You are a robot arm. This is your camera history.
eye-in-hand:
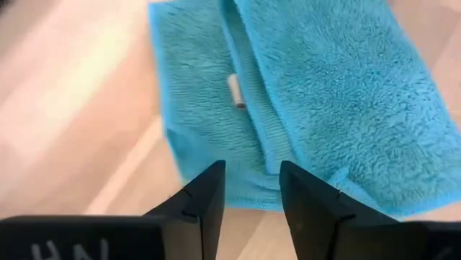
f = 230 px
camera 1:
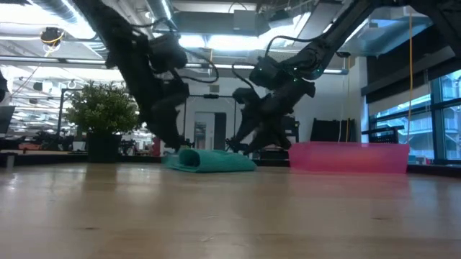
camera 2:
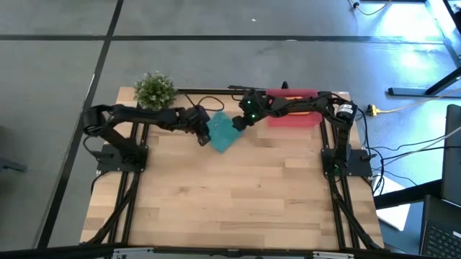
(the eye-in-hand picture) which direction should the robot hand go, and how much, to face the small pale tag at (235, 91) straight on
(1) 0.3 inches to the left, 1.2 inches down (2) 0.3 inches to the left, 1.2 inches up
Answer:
(2)
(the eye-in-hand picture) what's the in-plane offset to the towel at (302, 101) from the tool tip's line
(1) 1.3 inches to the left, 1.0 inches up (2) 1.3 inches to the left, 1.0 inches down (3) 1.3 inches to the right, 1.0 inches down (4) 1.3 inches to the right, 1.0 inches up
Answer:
(4)
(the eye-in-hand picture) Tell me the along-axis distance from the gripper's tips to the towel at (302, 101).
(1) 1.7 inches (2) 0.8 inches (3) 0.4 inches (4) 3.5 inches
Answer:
(1)
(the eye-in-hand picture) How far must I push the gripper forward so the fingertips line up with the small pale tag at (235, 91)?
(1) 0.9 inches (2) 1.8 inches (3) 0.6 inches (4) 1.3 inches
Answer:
(2)
